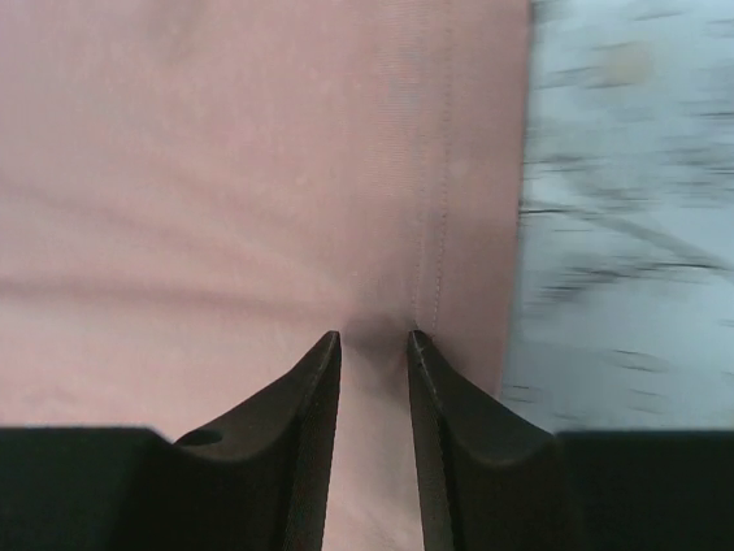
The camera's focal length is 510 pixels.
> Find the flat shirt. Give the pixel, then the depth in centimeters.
(x=222, y=153), 17 cm
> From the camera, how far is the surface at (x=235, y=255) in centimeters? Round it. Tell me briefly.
The depth is 18 cm.
